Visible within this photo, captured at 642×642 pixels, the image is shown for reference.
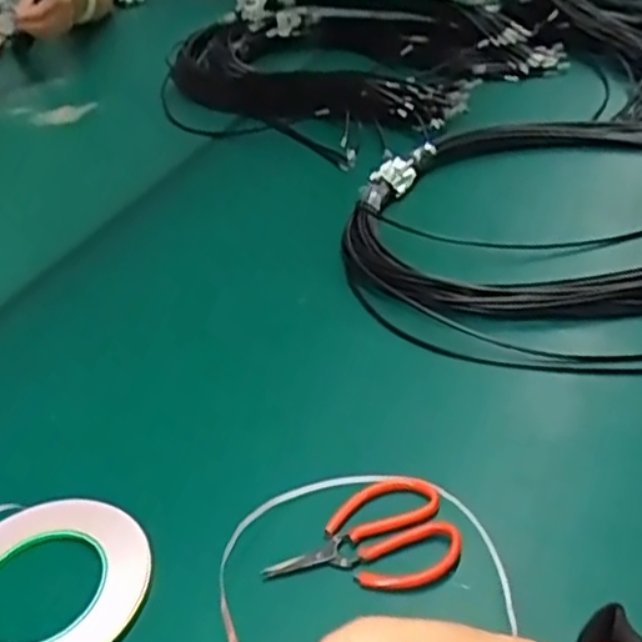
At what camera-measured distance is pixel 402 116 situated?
3.103 feet

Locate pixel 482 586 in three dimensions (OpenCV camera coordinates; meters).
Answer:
(0.091, 0.150, 0.434)

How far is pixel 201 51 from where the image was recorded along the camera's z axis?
3.677ft

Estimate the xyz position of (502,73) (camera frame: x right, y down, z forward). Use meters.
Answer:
(0.238, -0.323, 1.031)

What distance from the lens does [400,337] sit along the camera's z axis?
0.628 metres

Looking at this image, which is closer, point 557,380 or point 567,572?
point 567,572

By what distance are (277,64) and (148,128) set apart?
25.7cm

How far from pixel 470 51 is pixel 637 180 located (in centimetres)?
38.4

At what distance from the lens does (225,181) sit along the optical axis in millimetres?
936

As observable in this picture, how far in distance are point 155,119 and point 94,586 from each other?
2.411ft

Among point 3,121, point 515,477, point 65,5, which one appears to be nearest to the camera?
point 515,477

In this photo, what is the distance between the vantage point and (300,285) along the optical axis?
74.9 centimetres

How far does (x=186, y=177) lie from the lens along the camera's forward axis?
962mm

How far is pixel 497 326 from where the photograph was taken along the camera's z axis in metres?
0.617

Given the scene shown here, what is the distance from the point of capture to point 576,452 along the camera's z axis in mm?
500

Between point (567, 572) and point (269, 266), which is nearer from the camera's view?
point (567, 572)

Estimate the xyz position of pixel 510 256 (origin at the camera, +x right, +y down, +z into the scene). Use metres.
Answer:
(0.167, -0.056, 0.687)

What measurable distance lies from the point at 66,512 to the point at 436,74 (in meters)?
0.755

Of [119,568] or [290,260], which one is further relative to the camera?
[290,260]

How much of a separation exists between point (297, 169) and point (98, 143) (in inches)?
12.68

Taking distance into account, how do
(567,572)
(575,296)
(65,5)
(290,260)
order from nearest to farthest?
(567,572) < (575,296) < (290,260) < (65,5)

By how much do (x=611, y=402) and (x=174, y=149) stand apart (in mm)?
665

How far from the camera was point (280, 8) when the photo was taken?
4.038 feet
